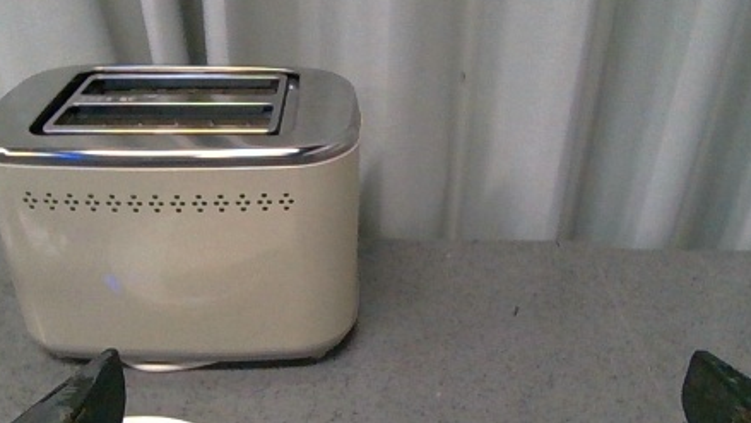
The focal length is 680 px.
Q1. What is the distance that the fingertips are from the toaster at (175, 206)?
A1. 34.2 centimeters

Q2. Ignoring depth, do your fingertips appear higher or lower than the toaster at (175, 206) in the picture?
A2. lower

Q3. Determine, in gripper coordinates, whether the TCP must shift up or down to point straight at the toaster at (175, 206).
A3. down

